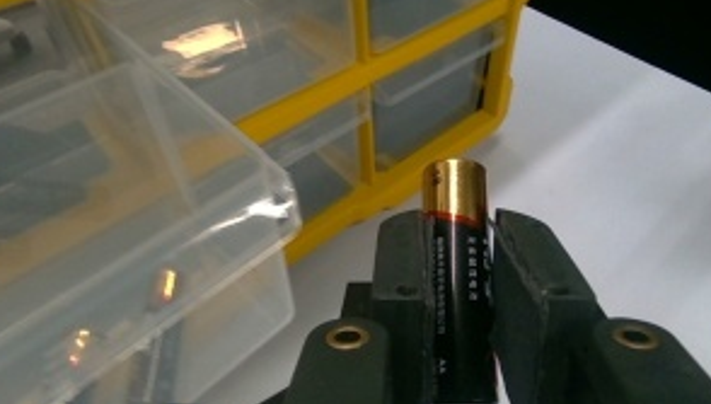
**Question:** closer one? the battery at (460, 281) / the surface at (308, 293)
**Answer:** The battery at (460, 281).

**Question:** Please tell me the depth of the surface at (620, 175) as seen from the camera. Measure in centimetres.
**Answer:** 38.5 cm.

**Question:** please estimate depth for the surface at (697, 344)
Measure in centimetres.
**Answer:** 29.0 cm.

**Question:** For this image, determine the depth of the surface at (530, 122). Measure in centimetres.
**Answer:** 43.2 cm.

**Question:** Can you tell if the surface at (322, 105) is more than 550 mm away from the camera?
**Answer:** No.

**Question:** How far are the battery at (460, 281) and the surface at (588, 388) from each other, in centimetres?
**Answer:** 3.0 cm.

